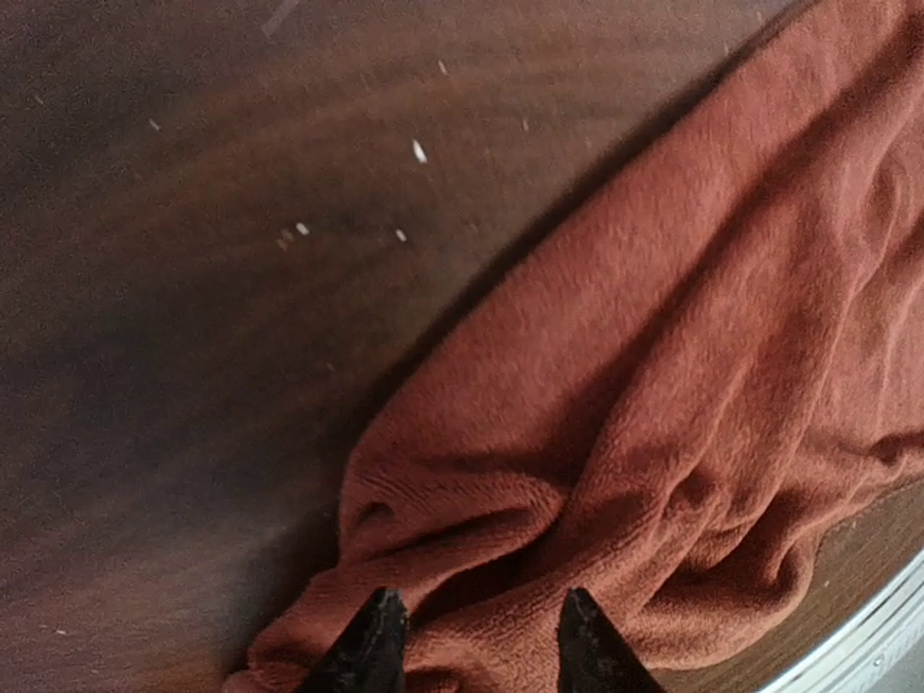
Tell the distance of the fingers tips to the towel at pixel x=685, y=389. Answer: 81 millimeters
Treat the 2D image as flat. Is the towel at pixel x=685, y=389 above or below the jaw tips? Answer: above
